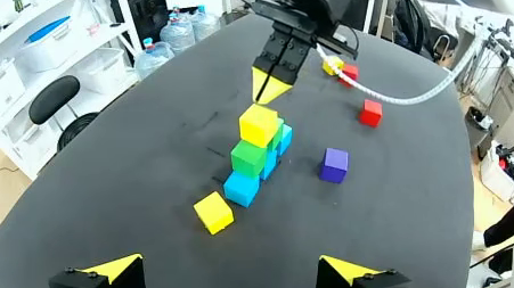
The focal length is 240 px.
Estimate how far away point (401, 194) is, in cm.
26.7
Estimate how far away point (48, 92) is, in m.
0.861
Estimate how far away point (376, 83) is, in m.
0.413
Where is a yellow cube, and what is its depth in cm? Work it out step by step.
Pixel: (213, 214)
Edge pixels: (205, 197), (224, 228)
Apparent span = √((224 − 205)² + (228 − 197)²) = 36 px
Physical span ≈ 4.0 cm
Distance from the camera = focal length × physical span / apparent span = 240 × 4.0 / 36 = 26.7 cm
